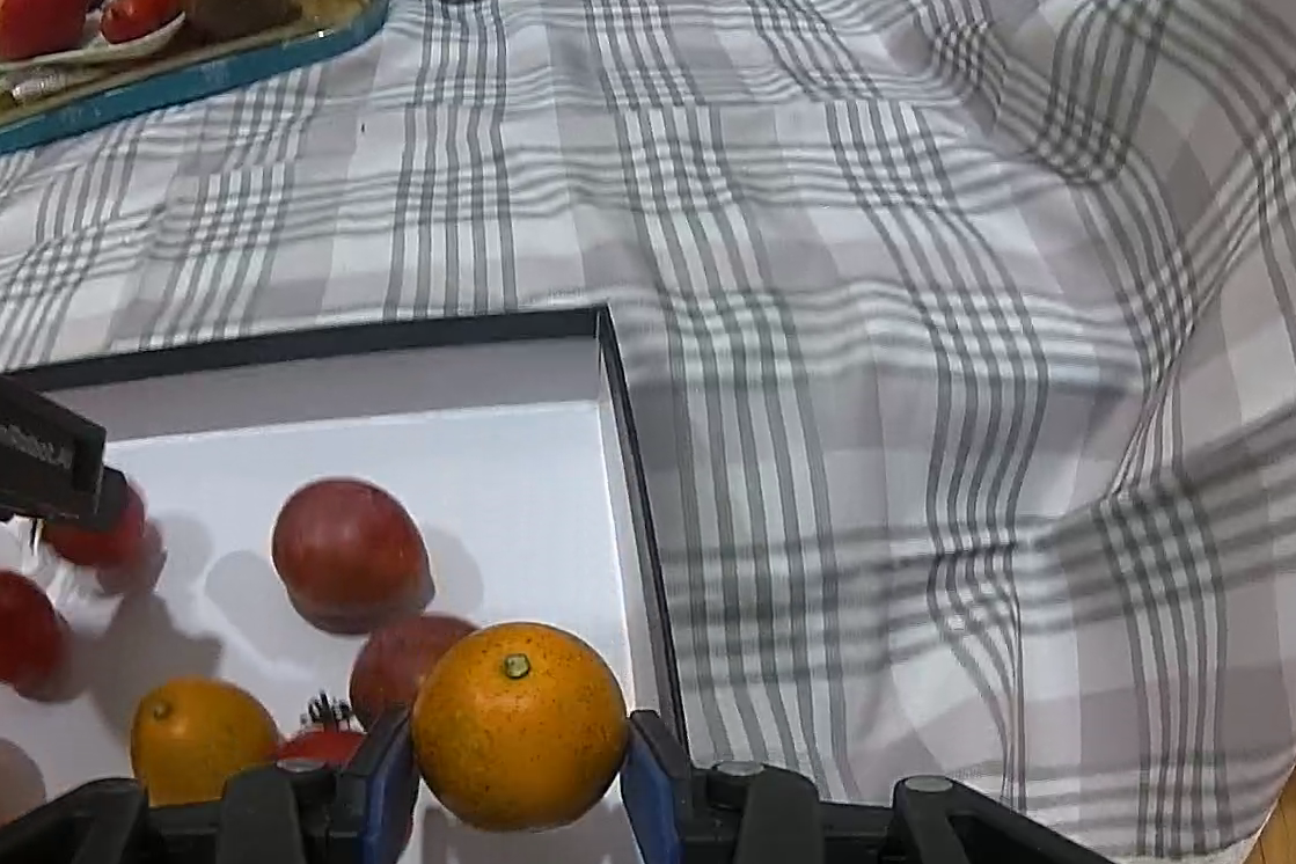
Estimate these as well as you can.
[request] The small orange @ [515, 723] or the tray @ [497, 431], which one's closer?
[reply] small orange
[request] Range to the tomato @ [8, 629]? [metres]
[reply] 0.222
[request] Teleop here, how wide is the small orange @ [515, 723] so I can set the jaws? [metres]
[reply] 0.033
